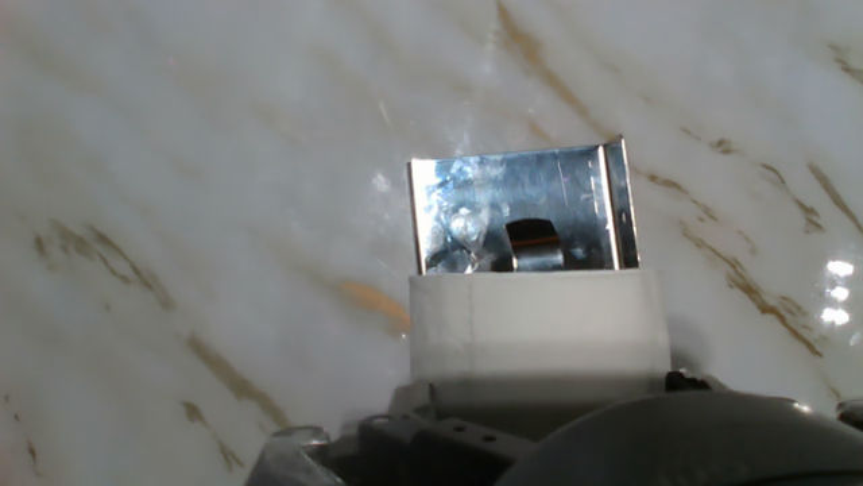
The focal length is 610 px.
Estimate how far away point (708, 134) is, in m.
0.299
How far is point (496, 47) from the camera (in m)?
0.301
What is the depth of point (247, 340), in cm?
28.9
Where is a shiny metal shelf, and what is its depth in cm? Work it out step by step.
Position in the image: (519, 203)
Edge pixels: (413, 223), (631, 203)
Span in the image = √((631 - 413)² + (223 - 203)²) = 219 px
Actual span ≈ 10.5 cm
Distance from the camera = focal length × actual span / span in the image = 610 × 10.5 / 219 = 29.2 cm
